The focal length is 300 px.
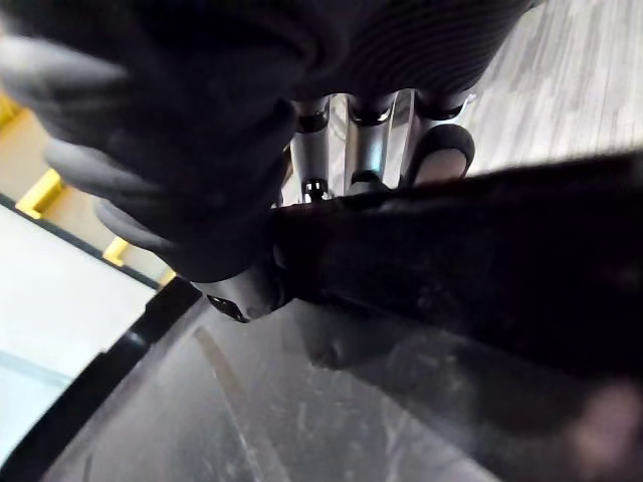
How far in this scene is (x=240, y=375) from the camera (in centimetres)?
12.5

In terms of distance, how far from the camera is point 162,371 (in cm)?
16.7

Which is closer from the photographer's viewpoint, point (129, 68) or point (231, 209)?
point (129, 68)

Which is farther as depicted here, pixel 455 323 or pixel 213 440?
pixel 213 440

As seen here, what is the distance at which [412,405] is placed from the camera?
0.080 meters

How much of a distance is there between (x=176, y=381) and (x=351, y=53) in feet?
0.513

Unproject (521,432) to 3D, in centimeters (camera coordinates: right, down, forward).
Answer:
(4.3, 3.7, 6.3)

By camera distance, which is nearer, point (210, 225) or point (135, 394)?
point (210, 225)

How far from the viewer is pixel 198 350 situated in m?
0.154

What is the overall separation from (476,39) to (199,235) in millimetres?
77

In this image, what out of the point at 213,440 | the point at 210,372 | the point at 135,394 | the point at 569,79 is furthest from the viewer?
the point at 569,79

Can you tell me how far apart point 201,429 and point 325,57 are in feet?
0.434

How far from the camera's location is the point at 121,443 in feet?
0.499

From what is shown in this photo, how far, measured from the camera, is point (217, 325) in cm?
15.4

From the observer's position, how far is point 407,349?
3.36 inches

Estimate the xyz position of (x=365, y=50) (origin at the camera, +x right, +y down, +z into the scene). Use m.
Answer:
(0.012, -0.045, 0.069)

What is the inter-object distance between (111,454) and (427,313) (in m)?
0.173

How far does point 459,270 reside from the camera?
0.216 feet

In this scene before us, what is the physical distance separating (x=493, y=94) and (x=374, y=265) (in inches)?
52.23

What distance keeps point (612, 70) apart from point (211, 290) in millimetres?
1167

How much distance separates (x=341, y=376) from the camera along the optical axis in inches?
3.79

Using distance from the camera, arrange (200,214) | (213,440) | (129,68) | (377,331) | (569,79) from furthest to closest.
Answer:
1. (569,79)
2. (213,440)
3. (377,331)
4. (200,214)
5. (129,68)

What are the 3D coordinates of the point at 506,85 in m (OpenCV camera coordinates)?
(0.677, -0.580, 1.071)
